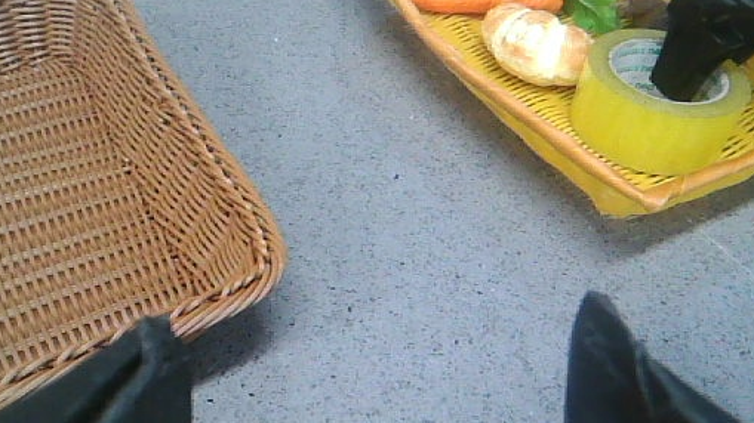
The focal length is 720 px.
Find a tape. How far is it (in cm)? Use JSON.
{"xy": [651, 133], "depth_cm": 47.2}
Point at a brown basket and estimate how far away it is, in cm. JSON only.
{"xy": [88, 204], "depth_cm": 42.9}
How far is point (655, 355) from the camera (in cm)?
39.8
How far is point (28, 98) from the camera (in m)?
0.497
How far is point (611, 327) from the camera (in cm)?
10.2
